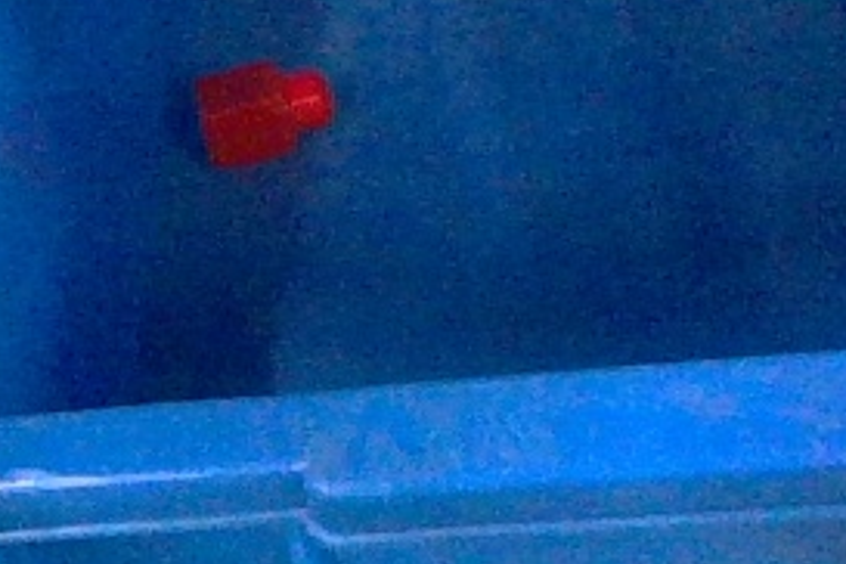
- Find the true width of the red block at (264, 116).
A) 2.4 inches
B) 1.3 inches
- A
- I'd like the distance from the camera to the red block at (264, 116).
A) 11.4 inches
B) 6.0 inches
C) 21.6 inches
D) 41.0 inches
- C
